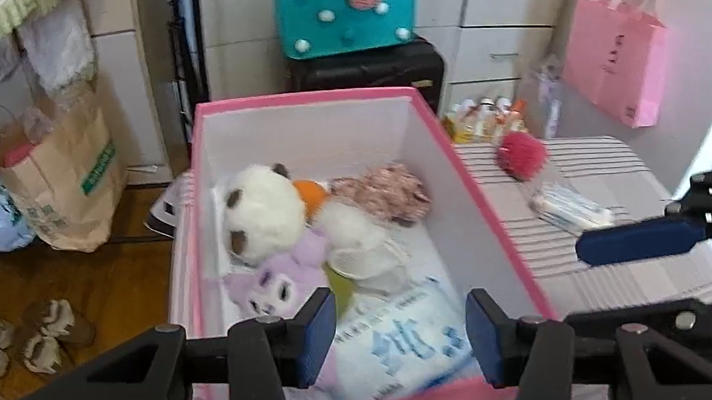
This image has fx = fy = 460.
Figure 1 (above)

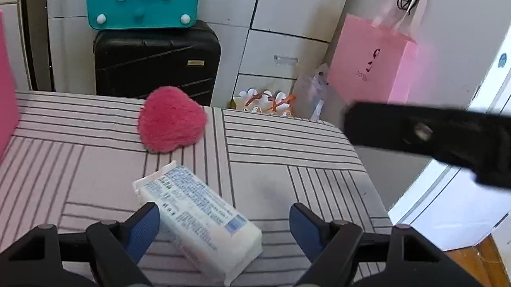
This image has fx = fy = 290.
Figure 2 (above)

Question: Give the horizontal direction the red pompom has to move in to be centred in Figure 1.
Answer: left

